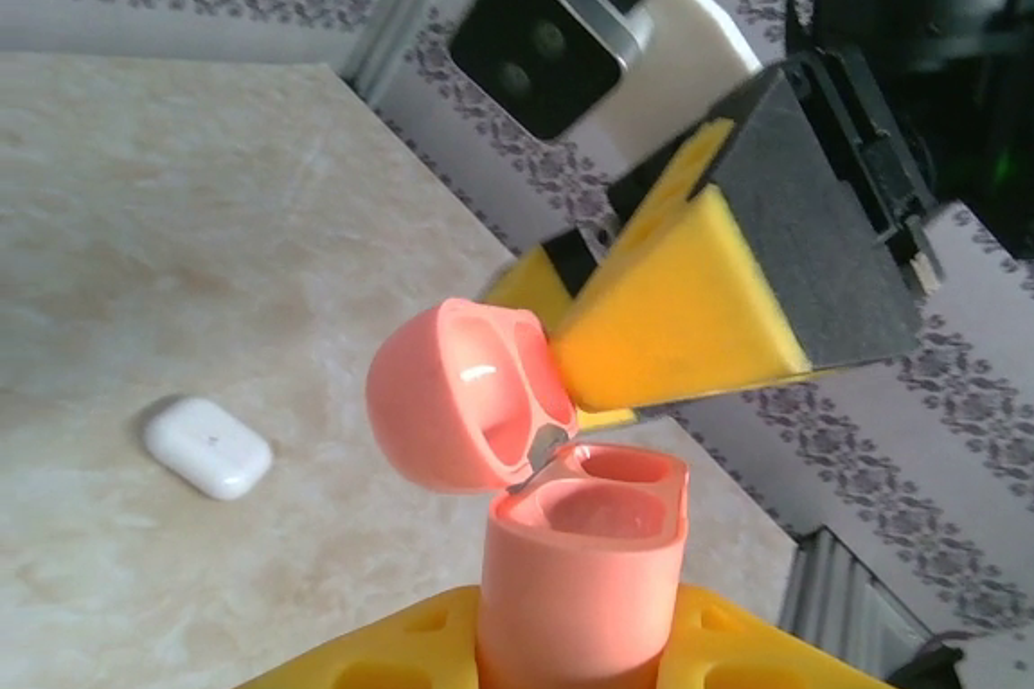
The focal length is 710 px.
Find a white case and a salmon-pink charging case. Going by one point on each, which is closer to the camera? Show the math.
White case: at (207, 447), depth ≈ 36.2 cm
Salmon-pink charging case: at (576, 628), depth ≈ 6.7 cm
Comparison: 6.7 < 36.2
Answer: salmon-pink charging case
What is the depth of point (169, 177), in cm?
50.0
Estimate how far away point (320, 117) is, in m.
0.676
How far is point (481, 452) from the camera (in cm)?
8.4
